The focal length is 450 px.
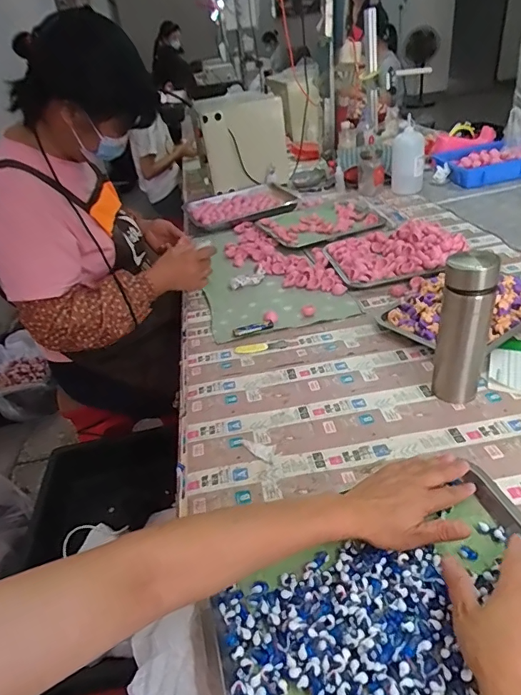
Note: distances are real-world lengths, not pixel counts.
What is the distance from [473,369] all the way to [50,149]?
0.875 meters

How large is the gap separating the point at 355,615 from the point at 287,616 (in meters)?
0.064

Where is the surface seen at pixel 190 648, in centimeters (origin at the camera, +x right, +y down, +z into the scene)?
(-6.6, 28.4, 42.7)

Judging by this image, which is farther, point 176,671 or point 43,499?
point 43,499

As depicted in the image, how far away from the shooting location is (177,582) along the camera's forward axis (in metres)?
0.368

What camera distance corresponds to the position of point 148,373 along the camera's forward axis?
1.035 m

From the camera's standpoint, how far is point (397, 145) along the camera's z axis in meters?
1.348

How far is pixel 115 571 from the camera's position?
0.334 meters

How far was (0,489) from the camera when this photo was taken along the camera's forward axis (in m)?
1.378

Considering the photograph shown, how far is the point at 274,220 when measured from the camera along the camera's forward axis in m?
1.293

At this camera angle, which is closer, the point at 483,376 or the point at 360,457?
the point at 360,457

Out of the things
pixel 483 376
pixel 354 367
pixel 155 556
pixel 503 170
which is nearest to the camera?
pixel 155 556

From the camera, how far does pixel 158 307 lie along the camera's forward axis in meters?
1.051

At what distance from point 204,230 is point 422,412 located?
36.61 inches

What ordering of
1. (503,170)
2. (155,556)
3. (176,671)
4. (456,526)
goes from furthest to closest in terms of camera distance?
(503,170) → (456,526) → (176,671) → (155,556)

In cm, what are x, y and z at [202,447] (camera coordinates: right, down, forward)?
(-8.3, 14.4, 64.7)

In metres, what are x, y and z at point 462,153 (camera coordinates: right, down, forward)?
(0.667, -0.644, 1.497)

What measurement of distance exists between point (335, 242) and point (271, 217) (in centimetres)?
27.8

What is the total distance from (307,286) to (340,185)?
25.50 inches

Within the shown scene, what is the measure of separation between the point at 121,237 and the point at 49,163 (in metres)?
0.204

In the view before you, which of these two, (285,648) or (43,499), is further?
(43,499)

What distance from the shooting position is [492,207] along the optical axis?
1.227m

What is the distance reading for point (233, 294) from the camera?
3.357 feet
